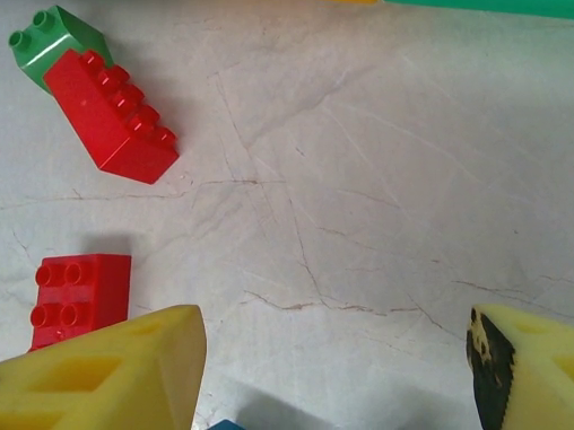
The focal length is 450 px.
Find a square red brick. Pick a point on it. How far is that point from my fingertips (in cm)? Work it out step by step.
Where the fingertips would meet: pixel (335, 327), depth ≈ 9.3 cm
Square red brick: pixel (79, 300), depth ≈ 17.9 cm
Forward = object depth − fingertip depth = 17.9 − 9.3 = 8.6 cm
Right of the fingertips ≈ -10.2 cm
Down from the fingertips ≈ 2.2 cm
Distance = √(forward² + right² + down²) = √(8.6² + (-10.2)² + 2.2²) = 13.5 cm
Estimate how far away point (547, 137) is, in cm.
15.4
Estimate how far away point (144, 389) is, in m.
0.07
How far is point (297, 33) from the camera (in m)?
0.20
